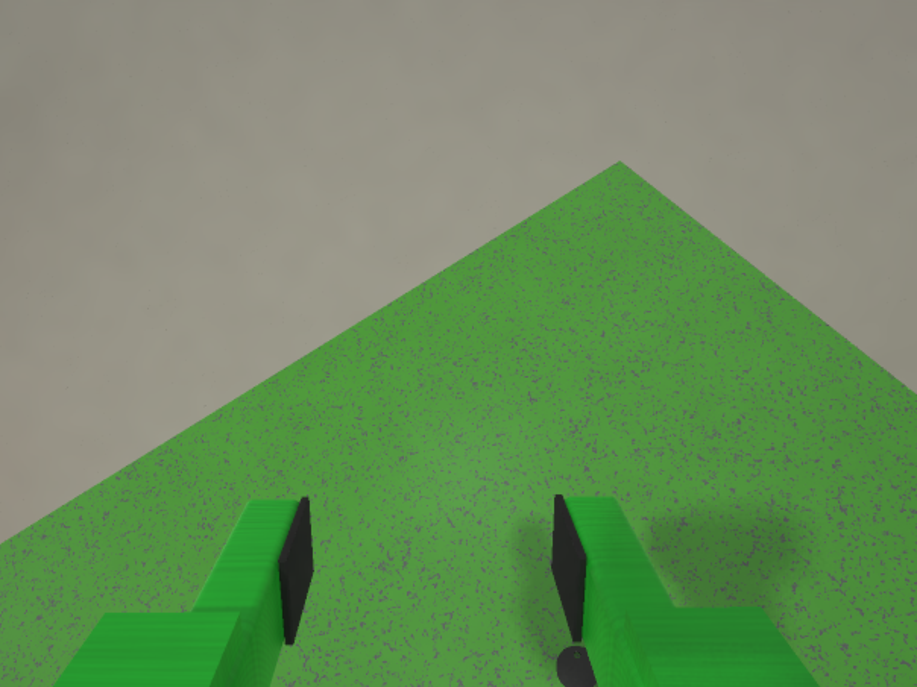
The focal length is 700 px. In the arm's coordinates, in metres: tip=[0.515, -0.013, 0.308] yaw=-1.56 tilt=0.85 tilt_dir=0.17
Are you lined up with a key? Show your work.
Key: at (576, 680)
Going straight down, the gripper lands at: (513, 676)
Error right in the picture ≈ 0.037 m
Error up in the picture ≈ -0.003 m
Picture right, in the arm's axes = (cos(yaw), sin(yaw)) = (cos(-1.56), sin(-1.56)) = (0.011, -1.000)
Picture up, in the arm's axes = (-sin(yaw), cos(yaw)) = (1.000, 0.011)
Move = error right × picture right + error up × picture up = 0.037 × (0.011, -1.000) + (-0.003) × (1.000, 0.011) = (-0.003, -0.037) m
Target = tip + move = (0.515, -0.013) + (-0.003, -0.037) = (0.512, -0.050) m
Distance to move = √((-0.003)² + (-0.037)²) = 0.037 m
Lined up (within 0.02 m)? 0.037 ≥ 0.02, so no
